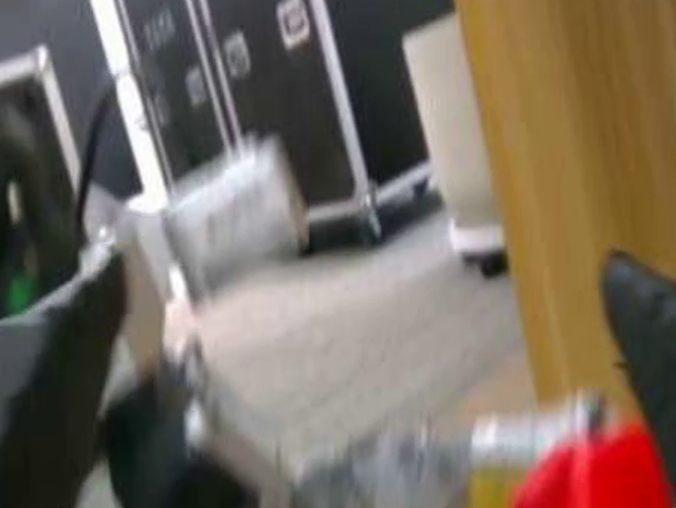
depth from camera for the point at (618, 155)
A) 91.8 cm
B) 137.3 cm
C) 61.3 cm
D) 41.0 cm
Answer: C
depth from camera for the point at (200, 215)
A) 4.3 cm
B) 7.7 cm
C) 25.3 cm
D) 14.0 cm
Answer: C
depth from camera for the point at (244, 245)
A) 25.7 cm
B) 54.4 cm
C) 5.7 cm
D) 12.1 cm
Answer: A
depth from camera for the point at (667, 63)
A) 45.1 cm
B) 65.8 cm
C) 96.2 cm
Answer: B
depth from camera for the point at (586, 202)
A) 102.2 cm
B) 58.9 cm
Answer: B
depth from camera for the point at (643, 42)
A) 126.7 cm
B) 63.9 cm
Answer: B
